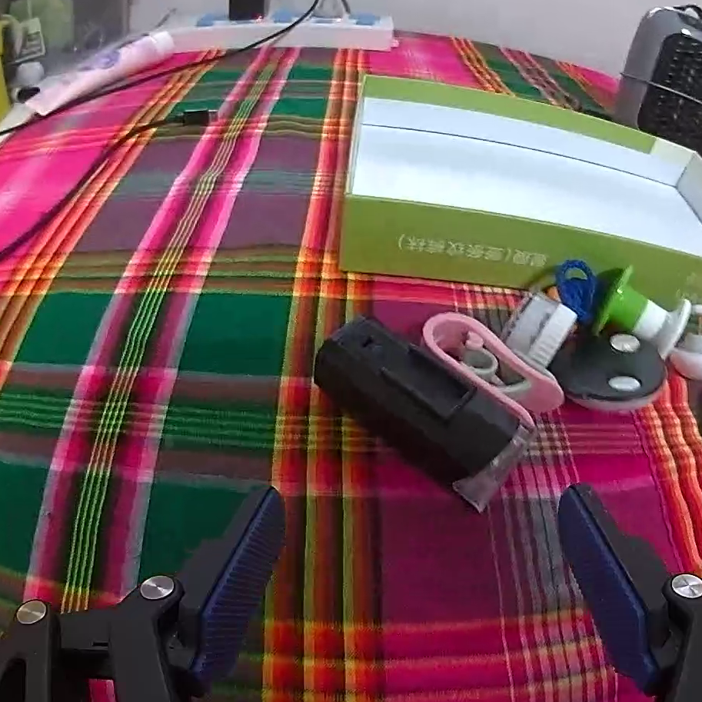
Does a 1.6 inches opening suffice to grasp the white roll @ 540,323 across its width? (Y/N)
Y

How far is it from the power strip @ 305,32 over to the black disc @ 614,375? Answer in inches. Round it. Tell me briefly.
Somewhere around 17 inches.

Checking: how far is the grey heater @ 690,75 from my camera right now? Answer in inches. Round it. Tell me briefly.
The grey heater @ 690,75 sits about 11 inches away.

